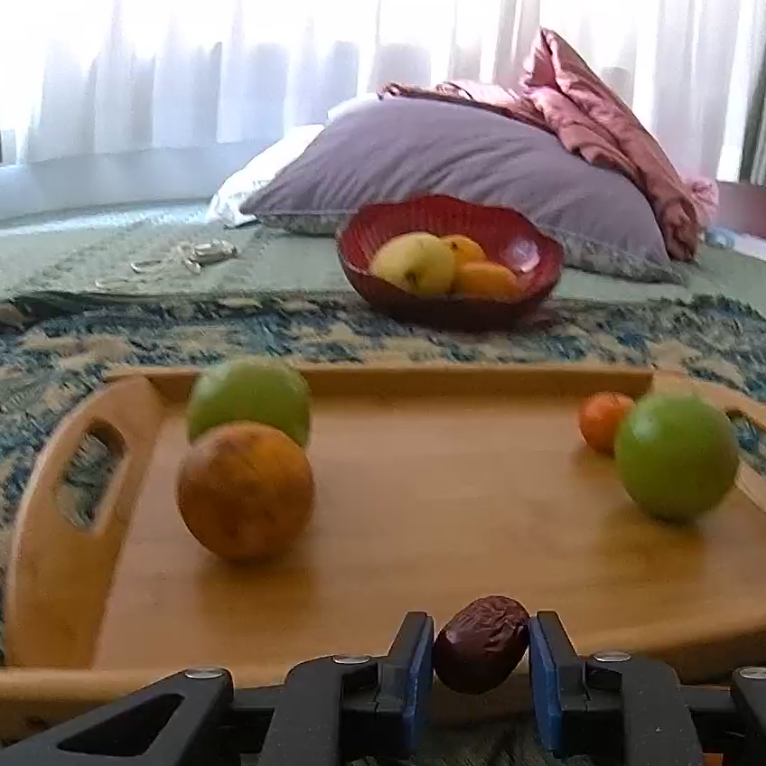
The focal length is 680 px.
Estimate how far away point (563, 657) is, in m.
0.11
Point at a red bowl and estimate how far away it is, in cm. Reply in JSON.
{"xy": [506, 235], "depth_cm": 68.2}
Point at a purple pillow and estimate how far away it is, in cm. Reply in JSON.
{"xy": [390, 150], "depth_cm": 98.5}
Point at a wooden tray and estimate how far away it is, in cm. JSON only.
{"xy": [461, 484], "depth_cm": 31.9}
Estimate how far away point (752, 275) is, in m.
1.11
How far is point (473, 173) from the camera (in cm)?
96.6
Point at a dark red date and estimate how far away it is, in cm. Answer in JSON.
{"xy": [481, 643], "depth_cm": 13.8}
